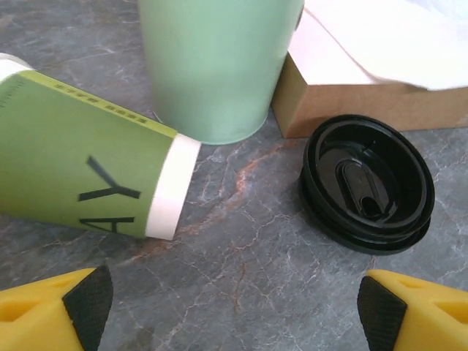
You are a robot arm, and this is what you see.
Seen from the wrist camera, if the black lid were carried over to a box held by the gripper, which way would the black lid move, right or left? left
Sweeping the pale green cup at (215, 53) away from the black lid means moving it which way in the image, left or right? left
